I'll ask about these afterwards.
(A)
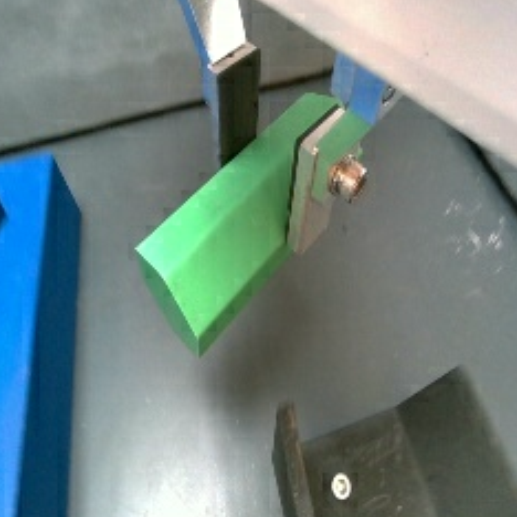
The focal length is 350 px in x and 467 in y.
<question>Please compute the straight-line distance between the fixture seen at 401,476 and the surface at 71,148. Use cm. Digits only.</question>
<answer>32.6</answer>
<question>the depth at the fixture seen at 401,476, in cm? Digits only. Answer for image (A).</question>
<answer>19.0</answer>
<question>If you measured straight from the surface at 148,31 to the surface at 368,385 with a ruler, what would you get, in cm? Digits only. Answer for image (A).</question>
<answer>28.9</answer>
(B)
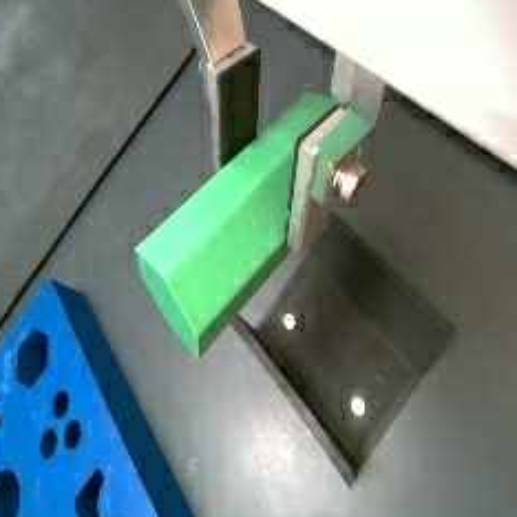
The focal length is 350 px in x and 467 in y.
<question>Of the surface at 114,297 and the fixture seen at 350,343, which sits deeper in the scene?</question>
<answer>surface at 114,297</answer>
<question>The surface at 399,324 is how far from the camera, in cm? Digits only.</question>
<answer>26.9</answer>
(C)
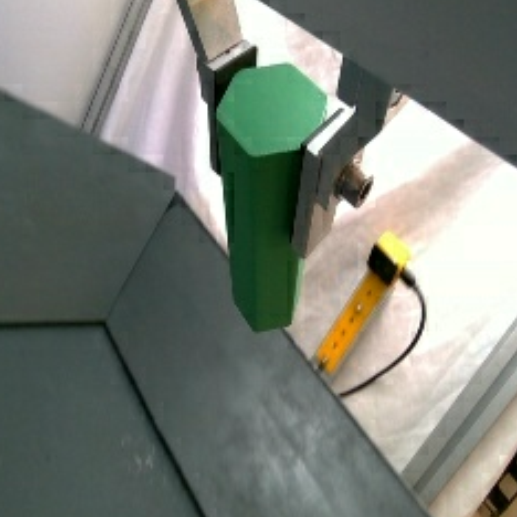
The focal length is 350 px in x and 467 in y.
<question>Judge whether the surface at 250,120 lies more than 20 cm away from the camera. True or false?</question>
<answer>False.</answer>
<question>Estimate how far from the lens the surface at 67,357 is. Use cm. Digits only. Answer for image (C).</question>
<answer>42.4</answer>
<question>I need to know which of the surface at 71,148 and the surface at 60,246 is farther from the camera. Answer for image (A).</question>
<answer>surface at 71,148</answer>
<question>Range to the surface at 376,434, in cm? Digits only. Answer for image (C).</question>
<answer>53.1</answer>
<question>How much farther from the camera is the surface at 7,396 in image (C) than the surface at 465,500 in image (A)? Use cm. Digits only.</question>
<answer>16.6</answer>
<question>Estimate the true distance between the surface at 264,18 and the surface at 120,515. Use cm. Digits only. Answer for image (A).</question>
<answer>32.3</answer>
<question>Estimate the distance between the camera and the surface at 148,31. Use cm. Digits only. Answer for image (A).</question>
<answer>31.2</answer>
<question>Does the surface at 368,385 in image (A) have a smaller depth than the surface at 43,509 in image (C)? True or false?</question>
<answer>True.</answer>
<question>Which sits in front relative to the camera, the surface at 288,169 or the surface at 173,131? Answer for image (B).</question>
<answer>surface at 288,169</answer>
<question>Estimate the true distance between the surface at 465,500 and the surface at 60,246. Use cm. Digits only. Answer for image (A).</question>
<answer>26.3</answer>
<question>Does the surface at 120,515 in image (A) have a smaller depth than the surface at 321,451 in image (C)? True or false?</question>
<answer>True.</answer>
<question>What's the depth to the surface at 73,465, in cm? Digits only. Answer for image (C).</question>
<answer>33.8</answer>
